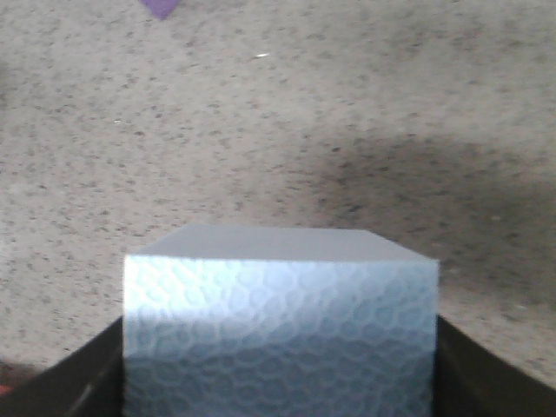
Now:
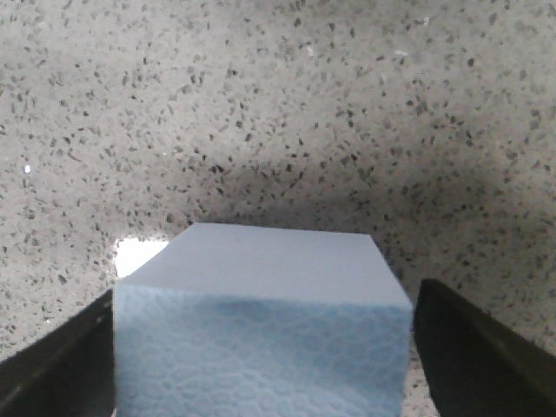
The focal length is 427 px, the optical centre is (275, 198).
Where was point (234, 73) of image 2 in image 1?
[155, 78]
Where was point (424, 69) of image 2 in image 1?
[259, 83]
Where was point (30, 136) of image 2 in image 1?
[40, 107]
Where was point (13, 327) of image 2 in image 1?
[12, 221]
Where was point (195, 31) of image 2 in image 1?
[136, 54]
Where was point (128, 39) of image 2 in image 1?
[99, 57]
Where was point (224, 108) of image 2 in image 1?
[147, 98]
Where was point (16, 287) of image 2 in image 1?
[18, 196]
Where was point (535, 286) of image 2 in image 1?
[318, 217]
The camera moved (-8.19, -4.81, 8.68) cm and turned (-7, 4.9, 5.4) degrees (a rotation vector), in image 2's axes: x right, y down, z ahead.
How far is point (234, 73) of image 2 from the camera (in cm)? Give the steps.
In image 1: (155, 78)
Lens distortion: small
Without the rotation = (155, 78) rotated by (7, -4.9, -5.4) degrees = (94, 30)
Shift in x = 94 - 234 = -140 px
Pixels from centre = 94 - 275 = -181 px
Depth = (focal length * move right - pixels from centre * move ahead) / shift = (427 * (-8.19) - (-181) * 8.68) / (-140) = (-3497.13 - (-1571.08)) / (-140) = -1926.05 / (-140) = 13.8 cm
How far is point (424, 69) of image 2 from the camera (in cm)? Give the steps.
In image 1: (259, 83)
Lens distortion: small
Without the rotation = (259, 83) rotated by (7, -4.9, -5.4) degrees = (207, 28)
Shift in x = 207 - 424 = -217 px
Pixels from centre = 207 - 275 = -68 px
Depth = (focal length * move right - pixels from centre * move ahead) / shift = (427 * (-8.19) - (-68) * 8.68) / (-217) = (-3497.13 - (-590.24)) / (-217) = -2906.89 / (-217) = 13.4 cm
